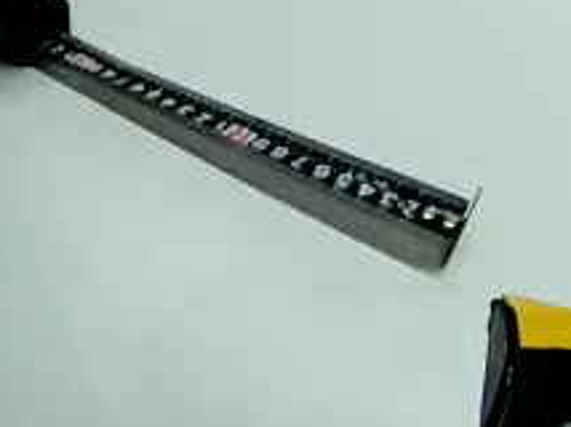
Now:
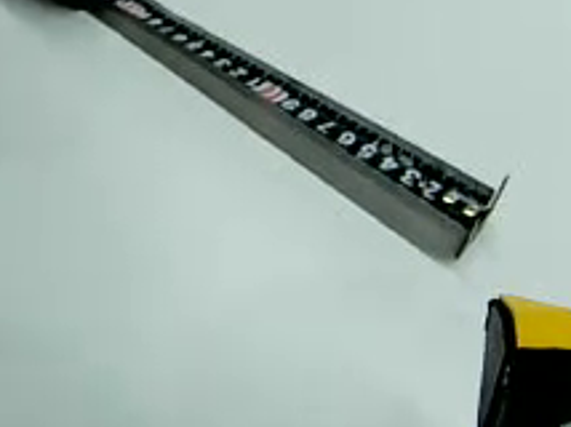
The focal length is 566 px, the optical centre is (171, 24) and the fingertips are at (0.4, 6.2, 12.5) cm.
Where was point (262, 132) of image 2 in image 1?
[232, 171]
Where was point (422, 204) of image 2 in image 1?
[403, 222]
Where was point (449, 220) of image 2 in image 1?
[431, 234]
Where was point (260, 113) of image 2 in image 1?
[228, 154]
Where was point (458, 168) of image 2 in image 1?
[432, 185]
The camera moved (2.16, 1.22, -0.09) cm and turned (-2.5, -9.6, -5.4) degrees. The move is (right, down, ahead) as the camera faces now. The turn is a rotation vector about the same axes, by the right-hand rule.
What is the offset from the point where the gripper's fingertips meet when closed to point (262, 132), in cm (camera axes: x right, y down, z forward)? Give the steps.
Match in image 1: (232, 171)
Lens distortion: small
Without the rotation = (232, 171) rotated by (2.5, 9.6, 5.4) degrees = (316, 159)
Shift in x = 316 − 262 = 54 px
Pixels from centre = 316 − 171 = 145 px
Depth = (focal length × move right − pixels from centre × move ahead) ÷ shift = (566 × 2.16 − 145 × (-0.09)) ÷ 54 = (1222.56 − (-13.05)) ÷ 54 = 1235.61 ÷ 54 = 22.9 cm
Right of the camera = (x − centre x) × depth ÷ focal length = (262 − 171) × 22.9 ÷ 566 = 3.7 cm
Down from the camera = (y − centre y) × depth ÷ focal length = (132 − 24) × 22.9 ÷ 566 = 4.4 cm
From the fingertips = (right, down, depth) − fingertips = (3.7, 4.4, 22.9) − (0.4, 6.2, 12.5) = (3.3, -1.8, 10.4) cm
If I closed now, would that point be between the fingertips? no
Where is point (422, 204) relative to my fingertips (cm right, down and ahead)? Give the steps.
Match in image 1: (403, 222)
Lens distortion: large, but it has little effect on this depth
Without the rotation = (403, 222) rotated by (2.5, 9.6, 5.4) degrees = (497, 237)
Shift in x = 497 − 422 = 75 px
Pixels from centre = 497 − 171 = 326 px
Depth = (focal length × move right − pixels from centre × move ahead) ÷ shift = (566 × 2.16 − 326 × (-0.09)) ÷ 75 = (1222.56 − (-29.34)) ÷ 75 = 1251.9 ÷ 75 = 16.7 cm
Right of the camera ≈ 8.3 cm
Down from the camera ≈ 5.9 cm
From the fingertips = (right, down, depth) − fingertips = (8.3, 5.9, 16.7) − (0.4, 6.2, 12.5) = (7.9, -0.3, 4.2) cm
If I closed now, would that point be between the fingertips? no
